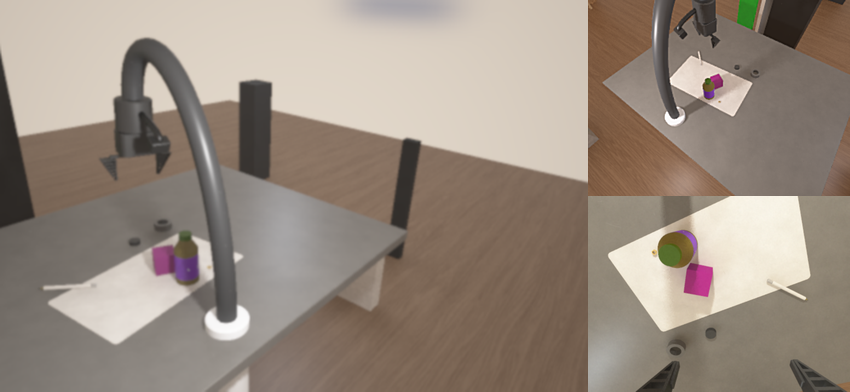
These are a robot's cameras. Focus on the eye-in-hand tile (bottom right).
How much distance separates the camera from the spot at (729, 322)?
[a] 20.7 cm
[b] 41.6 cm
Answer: b
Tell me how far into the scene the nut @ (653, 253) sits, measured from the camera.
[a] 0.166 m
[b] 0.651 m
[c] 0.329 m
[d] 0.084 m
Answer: c
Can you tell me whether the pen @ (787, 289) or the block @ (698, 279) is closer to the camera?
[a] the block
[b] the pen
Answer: a
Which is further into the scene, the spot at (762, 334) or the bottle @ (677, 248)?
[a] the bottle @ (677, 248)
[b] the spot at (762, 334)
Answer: b
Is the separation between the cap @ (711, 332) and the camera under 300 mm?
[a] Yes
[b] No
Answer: b
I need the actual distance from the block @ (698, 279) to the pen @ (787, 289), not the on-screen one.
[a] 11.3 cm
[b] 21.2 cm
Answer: b
